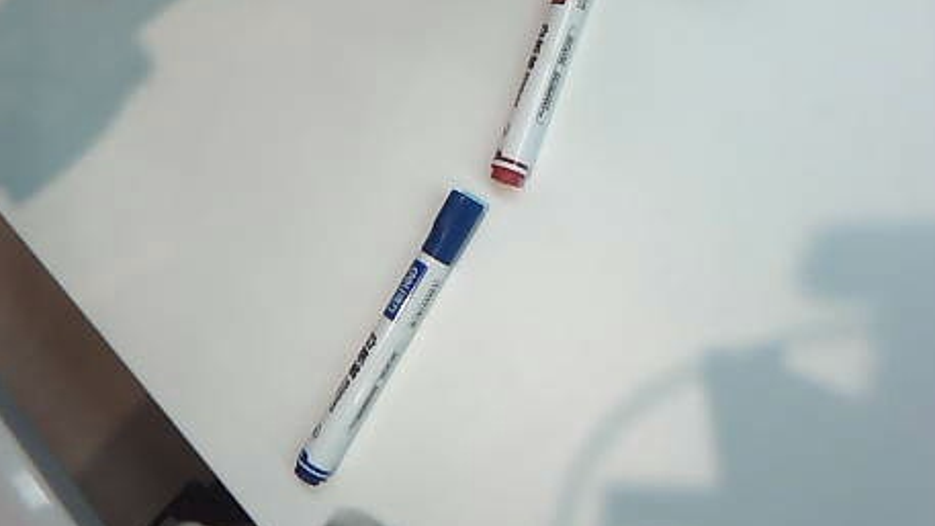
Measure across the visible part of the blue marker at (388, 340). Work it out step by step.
Real span ~ 14.5 cm
Edge pixels: (306, 482), (471, 197)
Span in pixels = sqrt((471 - 306)**2 + (482 - 197)**2) = 329 px
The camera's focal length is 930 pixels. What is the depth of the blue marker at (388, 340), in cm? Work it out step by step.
Distance = focal length * real span / span in pixels = 930 * 14.5 / 329 = 41.0 cm
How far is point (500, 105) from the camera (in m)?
0.420
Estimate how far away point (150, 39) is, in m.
0.492
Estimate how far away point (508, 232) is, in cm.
40.9
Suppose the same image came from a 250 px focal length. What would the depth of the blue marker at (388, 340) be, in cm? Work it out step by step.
Distance = focal length * real span / span in pixels = 250 * 14.5 / 329 = 11.0 cm
